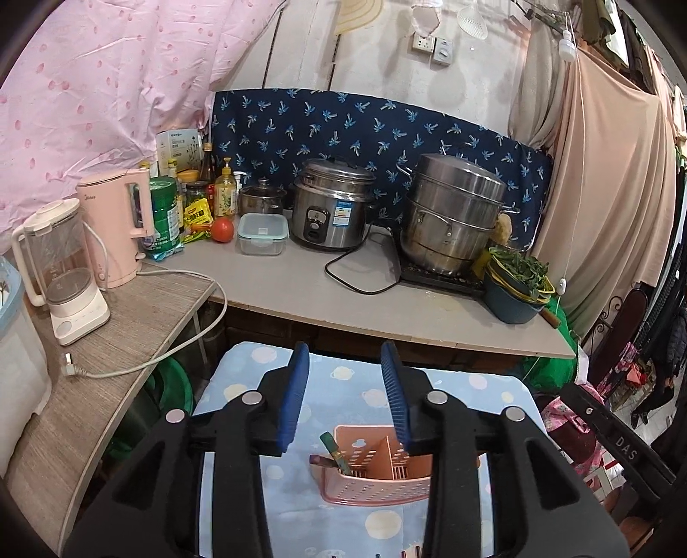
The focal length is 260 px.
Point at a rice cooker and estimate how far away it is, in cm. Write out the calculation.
Pixel: (332, 204)
Opposite edges: (294, 199), (370, 209)
Apparent size = sqrt((370 - 294)^2 + (209 - 199)^2) = 77 px
Actual size ≈ 23.4 cm
Depth = focal length * actual size / apparent size = 260 * 23.4 / 77 = 79.0 cm
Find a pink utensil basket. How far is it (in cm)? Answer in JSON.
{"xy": [397, 487], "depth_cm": 21.0}
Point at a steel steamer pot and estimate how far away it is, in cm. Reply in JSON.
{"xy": [454, 206], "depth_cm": 62.9}
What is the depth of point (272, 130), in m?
0.899
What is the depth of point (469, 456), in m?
0.050
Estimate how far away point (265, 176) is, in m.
1.032
